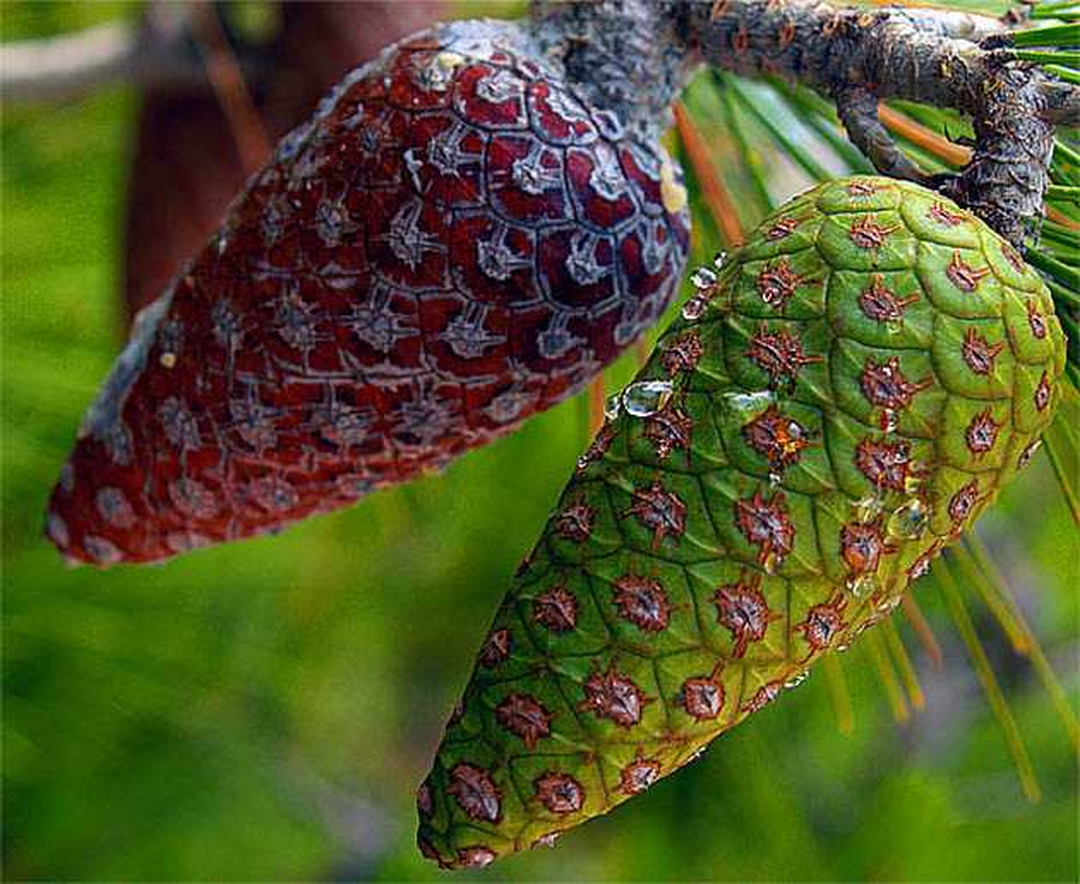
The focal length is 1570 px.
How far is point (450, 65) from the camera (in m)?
0.176
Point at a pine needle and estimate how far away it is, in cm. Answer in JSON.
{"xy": [988, 680], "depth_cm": 20.7}
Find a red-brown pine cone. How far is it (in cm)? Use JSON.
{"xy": [381, 300], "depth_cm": 17.3}
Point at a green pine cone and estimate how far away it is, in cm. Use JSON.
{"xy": [751, 506], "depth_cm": 14.6}
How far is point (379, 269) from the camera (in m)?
0.173
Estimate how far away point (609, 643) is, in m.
0.147
